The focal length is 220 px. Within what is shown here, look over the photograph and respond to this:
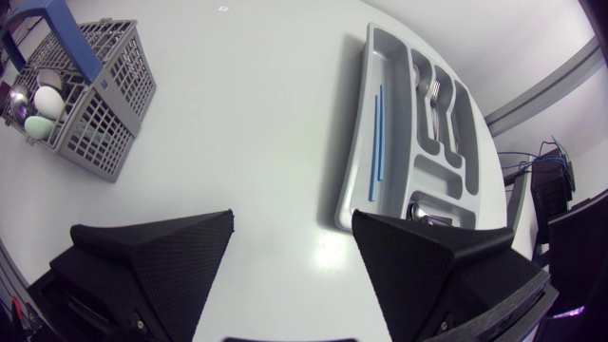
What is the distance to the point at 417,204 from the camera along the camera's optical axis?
0.276 meters

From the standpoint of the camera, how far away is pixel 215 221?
85 mm

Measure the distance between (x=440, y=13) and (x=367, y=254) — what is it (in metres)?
0.703

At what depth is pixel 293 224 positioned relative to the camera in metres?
0.239

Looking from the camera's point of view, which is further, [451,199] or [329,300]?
[451,199]

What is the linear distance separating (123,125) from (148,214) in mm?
105

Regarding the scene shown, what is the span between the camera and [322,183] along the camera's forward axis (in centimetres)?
26.4

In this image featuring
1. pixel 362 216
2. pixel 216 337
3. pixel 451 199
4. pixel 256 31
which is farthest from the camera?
pixel 256 31

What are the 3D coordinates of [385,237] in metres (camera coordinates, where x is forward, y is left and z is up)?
(0.075, -0.035, -0.030)

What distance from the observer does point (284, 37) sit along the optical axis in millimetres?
334

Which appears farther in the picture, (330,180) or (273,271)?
(330,180)

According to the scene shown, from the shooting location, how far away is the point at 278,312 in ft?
0.660

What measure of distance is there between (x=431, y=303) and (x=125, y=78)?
10.99 inches

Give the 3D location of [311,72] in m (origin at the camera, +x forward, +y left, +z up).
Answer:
(0.319, -0.025, 0.137)

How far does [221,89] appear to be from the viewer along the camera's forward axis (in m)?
0.271

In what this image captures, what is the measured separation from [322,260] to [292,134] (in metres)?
0.161

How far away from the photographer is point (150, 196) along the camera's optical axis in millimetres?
206
